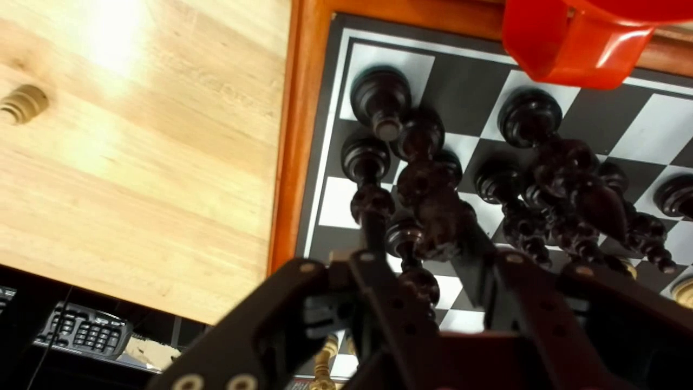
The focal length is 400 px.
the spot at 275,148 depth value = 9.6 in
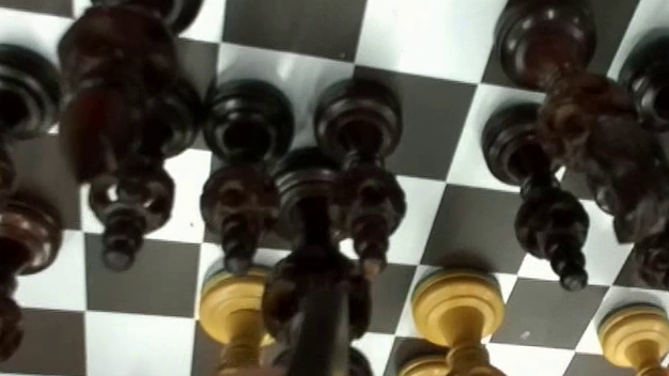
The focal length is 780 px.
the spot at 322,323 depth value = 5.4 in
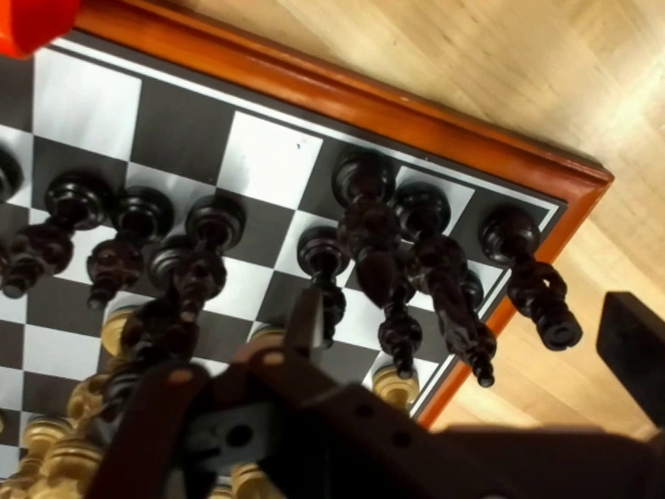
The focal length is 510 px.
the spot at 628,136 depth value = 9.9 in
